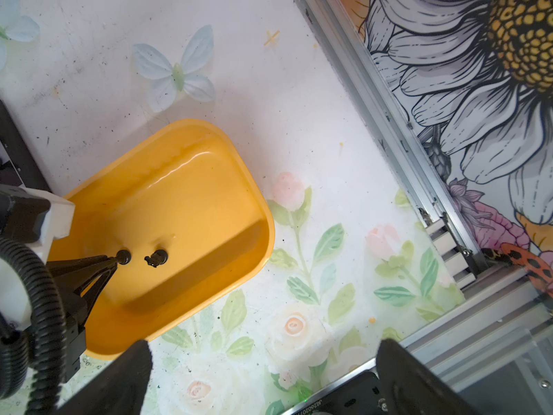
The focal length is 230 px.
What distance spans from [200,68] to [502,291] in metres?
0.460

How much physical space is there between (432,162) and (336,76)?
17.8cm

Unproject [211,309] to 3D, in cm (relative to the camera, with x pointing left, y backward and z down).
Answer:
(8.5, -29.3, 12.4)

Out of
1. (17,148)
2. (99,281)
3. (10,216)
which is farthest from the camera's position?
(17,148)

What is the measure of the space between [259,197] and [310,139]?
11.4 centimetres

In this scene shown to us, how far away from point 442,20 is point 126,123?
0.360 m

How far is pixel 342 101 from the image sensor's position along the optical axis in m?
0.298

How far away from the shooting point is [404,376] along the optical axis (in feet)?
0.246

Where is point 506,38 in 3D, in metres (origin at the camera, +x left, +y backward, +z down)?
(-0.182, -0.202, -0.125)

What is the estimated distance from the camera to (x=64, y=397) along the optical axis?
0.289 m

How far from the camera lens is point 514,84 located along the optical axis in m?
0.212

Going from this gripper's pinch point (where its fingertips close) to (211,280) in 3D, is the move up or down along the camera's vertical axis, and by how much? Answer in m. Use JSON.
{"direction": "down", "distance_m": 0.032}

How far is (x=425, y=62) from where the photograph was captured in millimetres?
275

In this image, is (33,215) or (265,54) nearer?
(33,215)

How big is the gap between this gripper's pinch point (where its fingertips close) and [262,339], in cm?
22.8

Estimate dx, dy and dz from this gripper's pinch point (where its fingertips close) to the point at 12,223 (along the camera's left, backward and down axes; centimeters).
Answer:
(16.2, -4.8, -4.6)

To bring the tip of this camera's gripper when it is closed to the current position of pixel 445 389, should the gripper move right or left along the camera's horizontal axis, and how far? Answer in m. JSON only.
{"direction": "right", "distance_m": 0.053}

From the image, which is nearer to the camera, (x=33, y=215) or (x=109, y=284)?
(x=33, y=215)

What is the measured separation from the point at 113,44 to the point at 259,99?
0.646 feet

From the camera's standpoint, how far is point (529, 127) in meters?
0.218

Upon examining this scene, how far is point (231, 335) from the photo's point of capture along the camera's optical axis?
0.293 meters

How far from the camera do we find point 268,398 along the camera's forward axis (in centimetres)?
30.0

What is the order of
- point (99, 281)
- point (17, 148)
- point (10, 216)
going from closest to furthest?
point (10, 216) < point (99, 281) < point (17, 148)

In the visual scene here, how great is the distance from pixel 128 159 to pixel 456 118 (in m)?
0.355

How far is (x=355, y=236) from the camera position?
0.973 feet

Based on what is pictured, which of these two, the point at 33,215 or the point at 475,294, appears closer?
the point at 33,215

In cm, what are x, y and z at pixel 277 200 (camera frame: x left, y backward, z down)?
(-0.1, -29.5, -0.7)
